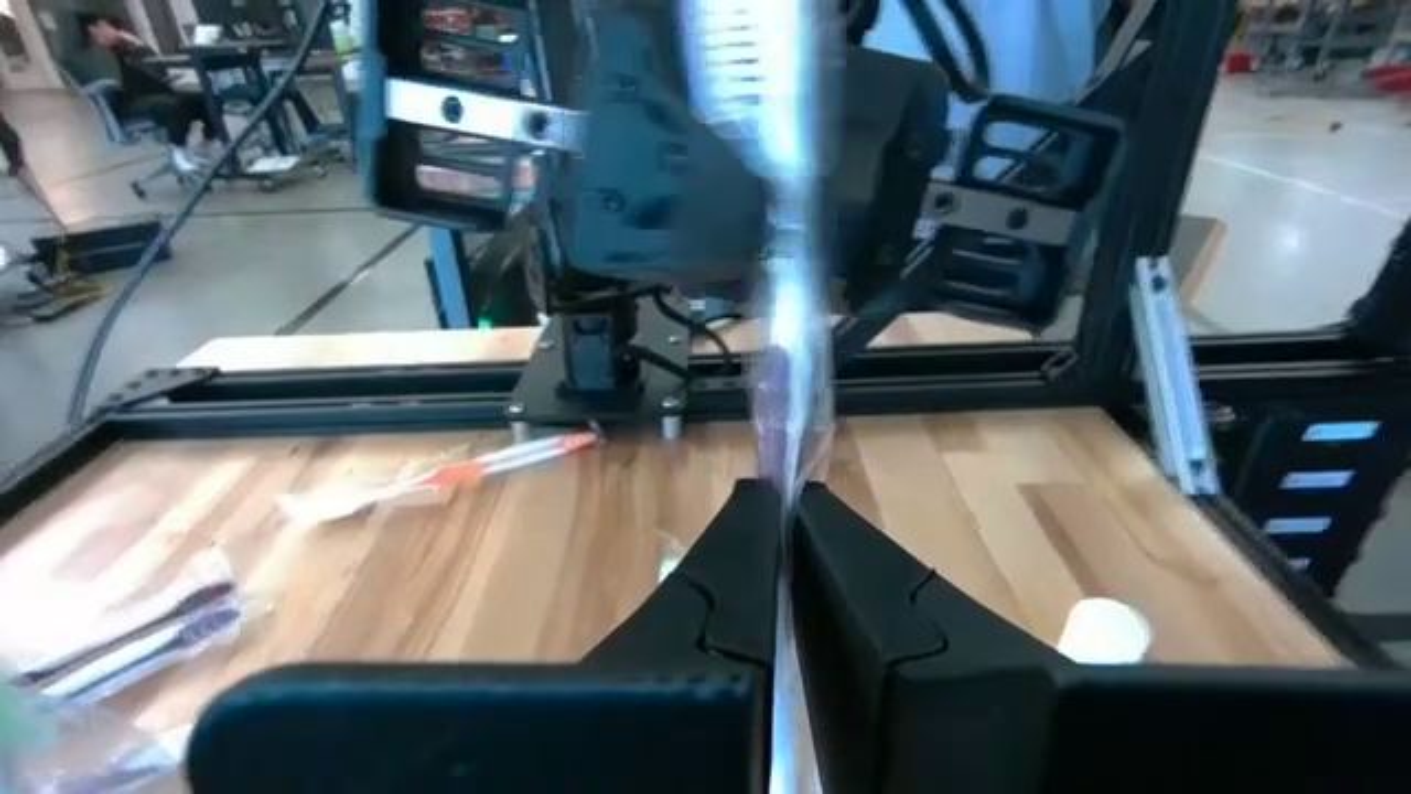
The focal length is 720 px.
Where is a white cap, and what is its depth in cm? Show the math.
Pixel: (1105, 638)
Edge pixels: (1063, 630), (1149, 630)
Apparent span = 1149 - 1063 = 86 px
True span: about 3.5 cm
Distance from the camera = focal length * true span / apparent span = 720 * 3.5 / 86 = 29.3 cm
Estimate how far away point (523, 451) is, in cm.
48.4
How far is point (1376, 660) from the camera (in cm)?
31.2
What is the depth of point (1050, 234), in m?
0.18
